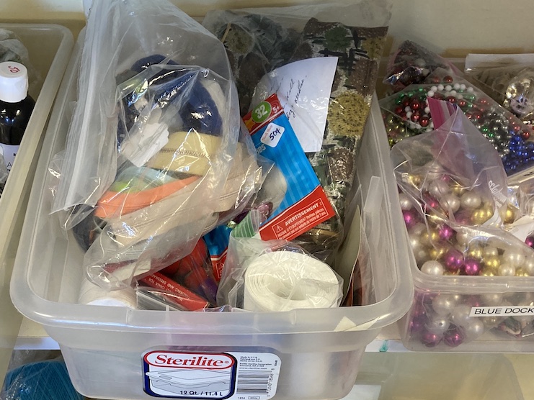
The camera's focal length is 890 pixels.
Q1. What's the z-distance of the small bottle with white cap at (10, 111) from the camera? Round it.
A1. The depth is 71 cm.

Q2. What's the z-distance of the sterilite plastic bin at (274, 334) from the camera? Round it.
A2. The depth is 61 cm.

Q3. What's the z-distance of the surface at (170, 178) from the camera? Round it.
A3. The depth is 66 cm.

Q4. What's the z-distance of the surface at (315, 218) from the camera? Round it.
A4. The depth is 69 cm.

Q5. What's the z-distance of the surface at (278, 19) from the camera? Round it.
A5. The depth is 77 cm.

Q6. What's the z-distance of the surface at (210, 275) from the camera? Round it.
A6. The depth is 72 cm.

Q7. How far apart are the sterilite plastic bin at (274, 334) and the small bottle with white cap at (10, 111) in real space, point to point? Round it.
A7. That's roughly 29 cm.

